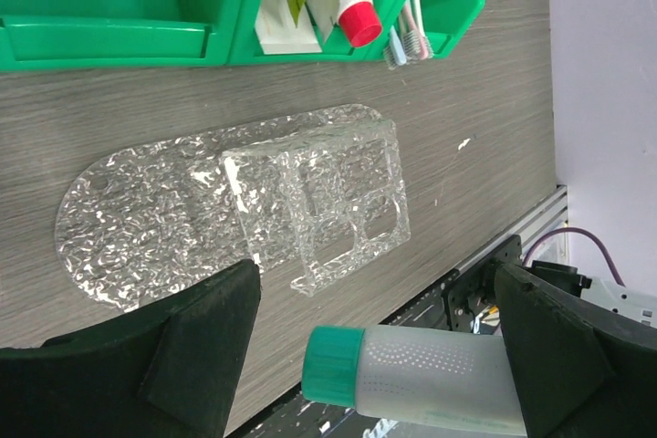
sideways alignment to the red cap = Left by 1.4 cm.
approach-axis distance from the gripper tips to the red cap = 20.5 cm.
